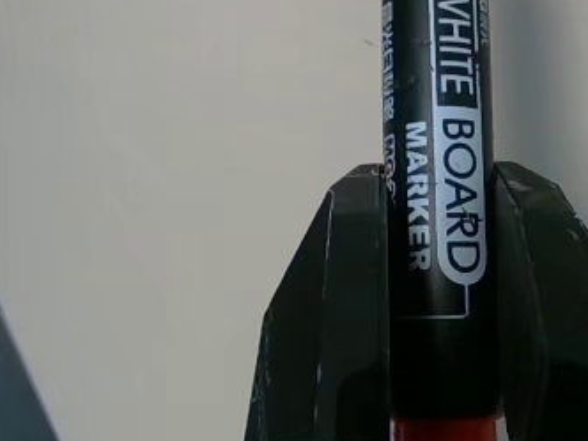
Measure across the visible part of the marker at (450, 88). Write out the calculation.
Actual size ≈ 1.7 cm
Endpoints: (384, 90), (490, 87)
Size in pixels = √((490 − 384)² + (90 − 87)²) = 106 px
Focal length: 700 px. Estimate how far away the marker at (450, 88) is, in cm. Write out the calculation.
Distance from the camera = focal length × actual size / size in pixels = 700 × 1.7 / 106 = 11.2 cm
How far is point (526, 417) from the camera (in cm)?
8.3
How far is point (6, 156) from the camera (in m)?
0.198
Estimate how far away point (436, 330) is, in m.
0.101
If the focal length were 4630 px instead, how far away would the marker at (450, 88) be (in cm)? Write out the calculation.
Distance from the camera = focal length × actual size / size in pixels = 4630 × 1.7 / 106 = 74.3 cm
